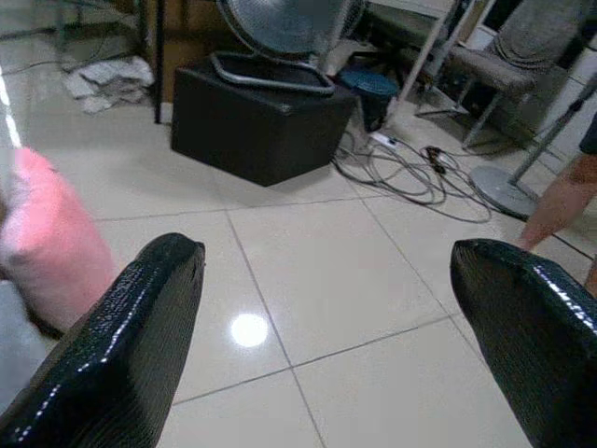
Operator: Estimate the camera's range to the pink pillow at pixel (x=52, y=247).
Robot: Looks like 0.564 metres.
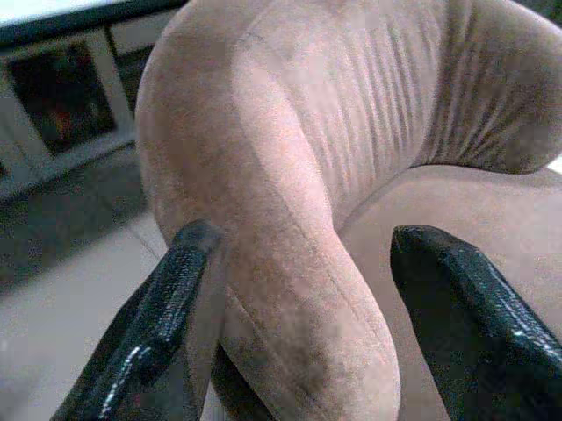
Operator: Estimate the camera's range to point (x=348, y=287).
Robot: Looks like 0.265 metres.
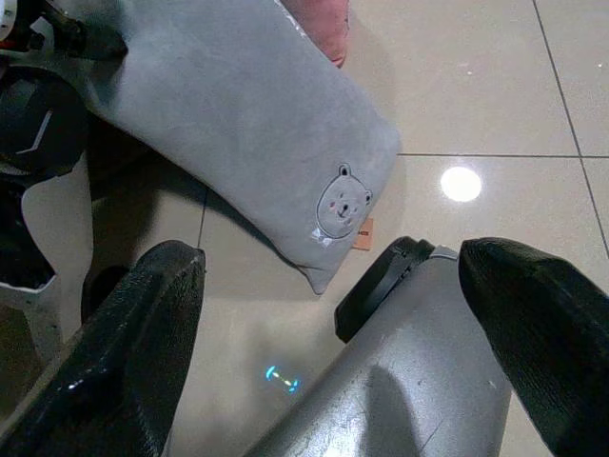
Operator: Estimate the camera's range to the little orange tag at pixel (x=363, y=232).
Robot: Looks like 0.562 metres.
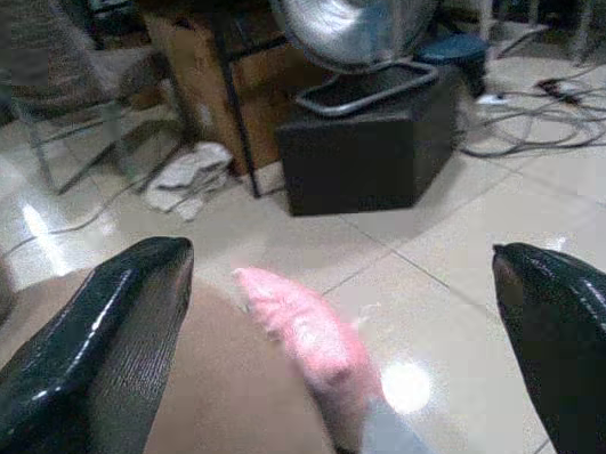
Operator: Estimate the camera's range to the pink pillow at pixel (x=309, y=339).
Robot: Looks like 0.625 metres.
